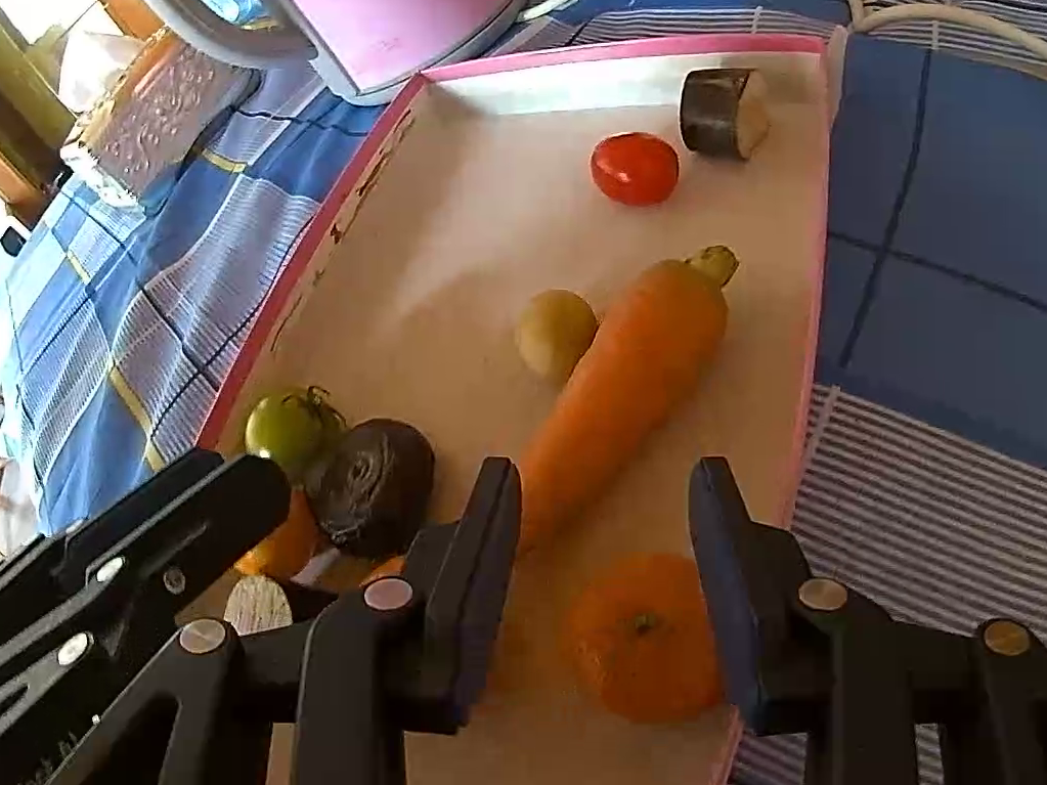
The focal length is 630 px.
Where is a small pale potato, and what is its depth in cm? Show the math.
Pixel: (554, 332)
Opposite edges: (529, 370), (577, 294)
Span in pixels = sqrt((577 - 529)^2 + (370 - 294)^2) = 90 px
True span: about 2.8 cm
Depth = focal length * true span / span in pixels = 630 * 2.8 / 90 = 19.6 cm
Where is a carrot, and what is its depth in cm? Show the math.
Pixel: (628, 381)
Opposite edges: (527, 551), (717, 245)
Span in pixels = sqrt((717 - 527)^2 + (551 - 245)^2) = 360 px
True span: about 10.0 cm
Depth = focal length * true span / span in pixels = 630 * 10.0 / 360 = 17.5 cm
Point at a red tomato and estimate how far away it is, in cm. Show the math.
Pixel: (636, 168)
Opposite edges: (590, 169), (681, 169)
Span in pixels = 681 - 590 = 91 px
True span: about 3.2 cm
Depth = focal length * true span / span in pixels = 630 * 3.2 / 91 = 22.2 cm
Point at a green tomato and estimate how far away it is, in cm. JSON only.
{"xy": [288, 427], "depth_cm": 17.8}
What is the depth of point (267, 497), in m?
0.123
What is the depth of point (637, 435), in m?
0.162
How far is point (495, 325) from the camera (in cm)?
21.2
